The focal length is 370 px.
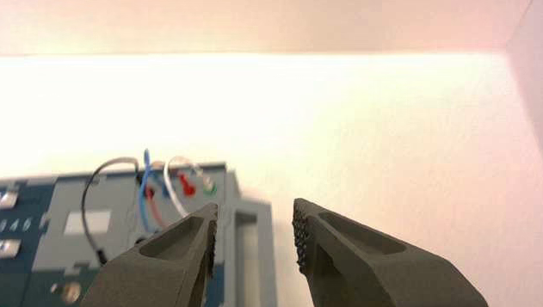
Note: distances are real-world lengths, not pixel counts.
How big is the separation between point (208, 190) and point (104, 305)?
321mm

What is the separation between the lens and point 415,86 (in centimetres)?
55.8

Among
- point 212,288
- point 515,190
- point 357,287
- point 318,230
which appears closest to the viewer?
point 357,287

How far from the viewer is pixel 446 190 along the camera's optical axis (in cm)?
46.8

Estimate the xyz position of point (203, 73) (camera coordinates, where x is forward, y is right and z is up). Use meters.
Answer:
(0.587, -0.112, 0.130)

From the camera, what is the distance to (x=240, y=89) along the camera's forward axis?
56.8cm

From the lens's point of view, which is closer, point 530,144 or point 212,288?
point 212,288

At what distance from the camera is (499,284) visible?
41.1 centimetres

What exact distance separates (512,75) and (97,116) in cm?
61.6

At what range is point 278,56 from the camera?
0.603 meters

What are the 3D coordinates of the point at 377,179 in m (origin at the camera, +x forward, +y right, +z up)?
(0.483, 0.133, -0.033)

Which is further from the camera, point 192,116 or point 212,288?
point 192,116

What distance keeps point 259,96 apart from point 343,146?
0.148m

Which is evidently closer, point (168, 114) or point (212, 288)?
point (212, 288)

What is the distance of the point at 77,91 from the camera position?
57.4cm

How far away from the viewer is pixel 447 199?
46.2 cm

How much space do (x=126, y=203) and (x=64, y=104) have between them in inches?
11.08

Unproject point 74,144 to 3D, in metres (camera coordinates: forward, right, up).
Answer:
(0.516, -0.293, 0.013)

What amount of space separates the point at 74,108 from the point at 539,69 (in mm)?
658

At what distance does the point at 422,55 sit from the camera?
0.588 m

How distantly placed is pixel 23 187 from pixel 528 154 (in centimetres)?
62.0

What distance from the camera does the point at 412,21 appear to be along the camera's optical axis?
0.543 m

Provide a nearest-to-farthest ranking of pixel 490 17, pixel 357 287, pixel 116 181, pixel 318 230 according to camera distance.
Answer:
pixel 357 287
pixel 318 230
pixel 116 181
pixel 490 17
